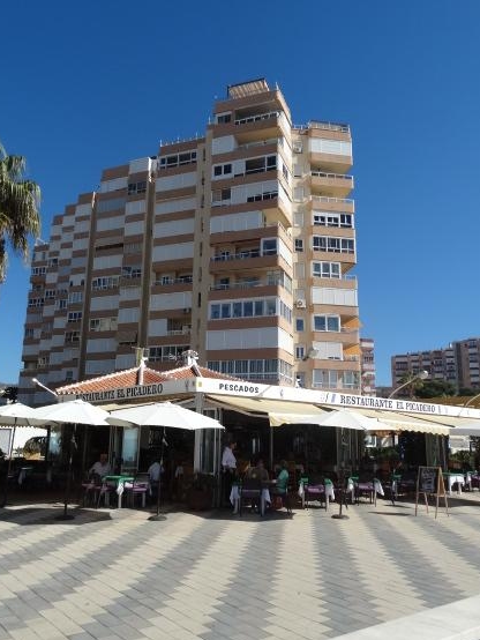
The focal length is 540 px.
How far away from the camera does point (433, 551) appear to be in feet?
30.4

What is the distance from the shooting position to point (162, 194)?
172 feet

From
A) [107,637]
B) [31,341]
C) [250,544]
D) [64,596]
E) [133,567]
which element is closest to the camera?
[107,637]

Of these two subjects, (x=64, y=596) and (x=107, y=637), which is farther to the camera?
(x=64, y=596)

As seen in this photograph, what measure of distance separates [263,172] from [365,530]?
39737mm

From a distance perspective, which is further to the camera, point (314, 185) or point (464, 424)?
point (314, 185)

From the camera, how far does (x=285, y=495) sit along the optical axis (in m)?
13.7

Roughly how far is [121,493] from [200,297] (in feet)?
117

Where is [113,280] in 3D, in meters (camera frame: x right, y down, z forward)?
(-13.64, -4.30, 58.16)

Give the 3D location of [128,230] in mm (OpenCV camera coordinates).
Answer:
(-11734, -9417, 56904)

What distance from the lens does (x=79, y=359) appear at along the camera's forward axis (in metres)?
60.9

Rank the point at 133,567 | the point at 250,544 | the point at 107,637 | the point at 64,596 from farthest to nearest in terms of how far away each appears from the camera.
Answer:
the point at 250,544 > the point at 133,567 > the point at 64,596 > the point at 107,637

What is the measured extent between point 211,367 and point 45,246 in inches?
1788

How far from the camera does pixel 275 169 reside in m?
46.9

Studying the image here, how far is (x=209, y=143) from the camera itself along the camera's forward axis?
168 feet

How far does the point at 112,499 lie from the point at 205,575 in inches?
344

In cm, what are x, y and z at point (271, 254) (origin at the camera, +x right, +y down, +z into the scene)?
(264, -545, 4534)

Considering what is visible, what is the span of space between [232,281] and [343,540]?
38111 mm

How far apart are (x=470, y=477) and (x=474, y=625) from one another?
19.5m

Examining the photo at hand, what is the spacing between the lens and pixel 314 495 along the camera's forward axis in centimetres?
1487

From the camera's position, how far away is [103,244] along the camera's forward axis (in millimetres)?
59505

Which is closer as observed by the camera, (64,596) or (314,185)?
(64,596)

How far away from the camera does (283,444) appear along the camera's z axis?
24848mm
